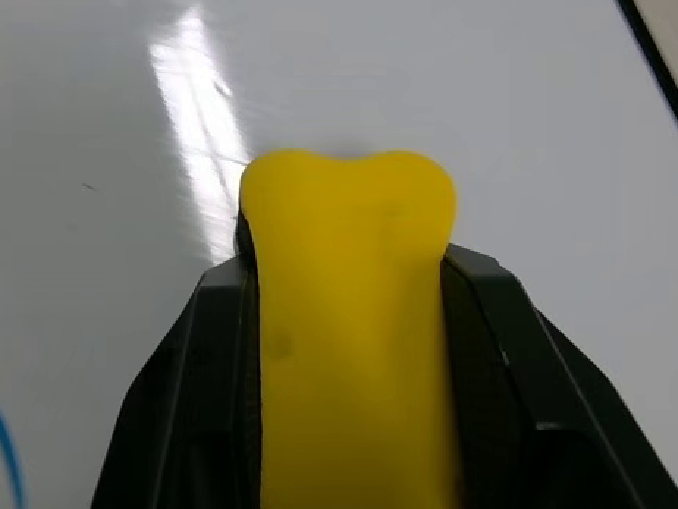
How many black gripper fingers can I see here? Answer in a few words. Two black fingers
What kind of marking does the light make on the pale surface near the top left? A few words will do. A bright, shiny white streak
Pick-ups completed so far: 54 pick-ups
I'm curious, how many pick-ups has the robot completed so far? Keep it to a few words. 54 pick-ups
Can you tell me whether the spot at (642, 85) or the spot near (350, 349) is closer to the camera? The spot near (350, 349)
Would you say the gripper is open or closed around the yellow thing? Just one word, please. Closed
